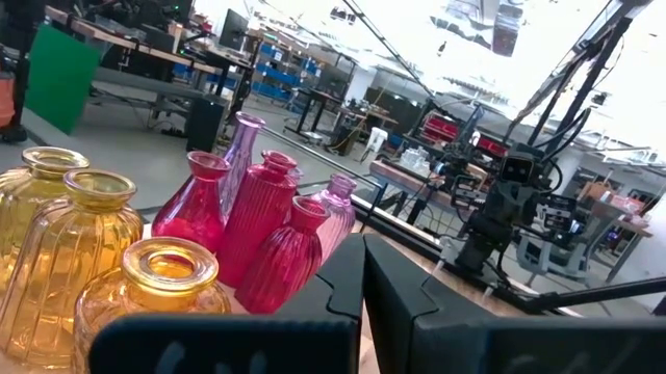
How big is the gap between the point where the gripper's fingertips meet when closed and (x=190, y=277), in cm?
9.9

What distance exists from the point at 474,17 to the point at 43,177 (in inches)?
209.57

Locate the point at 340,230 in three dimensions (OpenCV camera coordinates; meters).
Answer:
(0.006, 0.041, 0.343)

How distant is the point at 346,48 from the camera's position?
5.214m

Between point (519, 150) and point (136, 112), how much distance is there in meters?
4.091

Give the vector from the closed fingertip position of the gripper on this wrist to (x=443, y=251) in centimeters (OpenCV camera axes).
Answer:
(23.0, 11.9, 63.5)

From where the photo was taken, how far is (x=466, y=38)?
4643 mm

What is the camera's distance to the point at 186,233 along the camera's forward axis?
31.4 cm

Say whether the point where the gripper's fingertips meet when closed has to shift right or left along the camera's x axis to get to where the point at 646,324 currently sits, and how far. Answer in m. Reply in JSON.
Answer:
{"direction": "right", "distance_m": 0.023}

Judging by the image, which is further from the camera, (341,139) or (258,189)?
(341,139)

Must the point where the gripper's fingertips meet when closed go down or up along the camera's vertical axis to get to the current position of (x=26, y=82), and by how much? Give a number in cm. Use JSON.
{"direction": "up", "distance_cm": 75.1}

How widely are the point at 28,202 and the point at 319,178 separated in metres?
4.042

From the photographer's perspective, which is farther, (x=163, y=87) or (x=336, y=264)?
(x=163, y=87)

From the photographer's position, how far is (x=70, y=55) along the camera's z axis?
2.616 m

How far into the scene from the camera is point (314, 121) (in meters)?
5.608

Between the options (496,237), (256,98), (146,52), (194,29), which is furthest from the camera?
(256,98)

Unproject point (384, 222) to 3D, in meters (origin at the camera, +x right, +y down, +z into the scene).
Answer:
(0.119, 0.080, 0.810)

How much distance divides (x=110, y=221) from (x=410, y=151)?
6.545 feet

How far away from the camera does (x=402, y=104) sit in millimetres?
5201

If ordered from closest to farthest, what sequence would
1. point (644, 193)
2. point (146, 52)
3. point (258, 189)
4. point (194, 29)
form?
point (258, 189) → point (146, 52) → point (194, 29) → point (644, 193)

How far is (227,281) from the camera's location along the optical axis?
0.321 m

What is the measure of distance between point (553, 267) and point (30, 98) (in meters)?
4.556

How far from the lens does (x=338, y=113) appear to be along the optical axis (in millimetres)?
5474

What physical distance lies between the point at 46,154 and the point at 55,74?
3287mm

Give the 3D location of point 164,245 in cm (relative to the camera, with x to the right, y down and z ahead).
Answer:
(-9.0, 3.0, 17.7)

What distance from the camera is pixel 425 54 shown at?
191.89 inches
